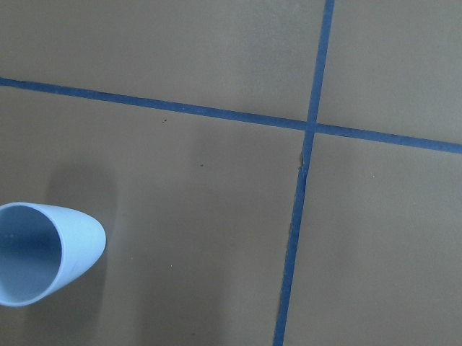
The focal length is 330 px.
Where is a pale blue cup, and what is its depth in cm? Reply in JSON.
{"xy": [50, 243], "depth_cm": 33.7}
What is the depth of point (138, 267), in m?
0.35
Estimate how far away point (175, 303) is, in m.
0.35
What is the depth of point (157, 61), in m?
0.37
